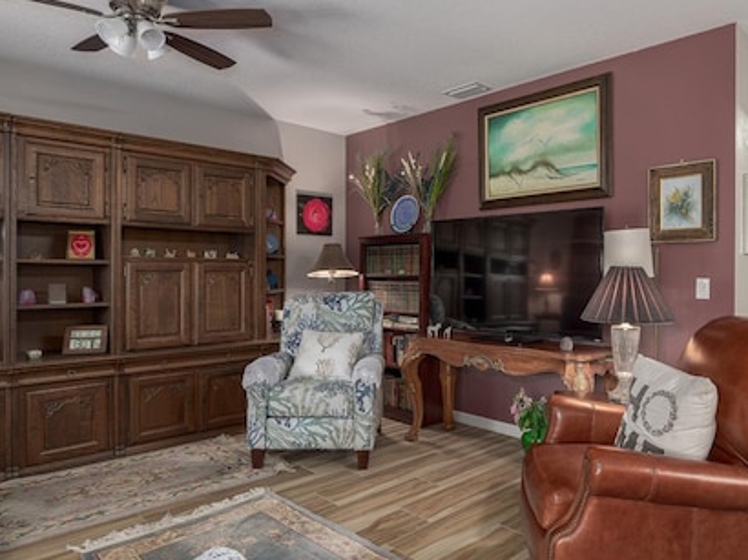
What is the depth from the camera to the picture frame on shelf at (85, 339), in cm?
359.8
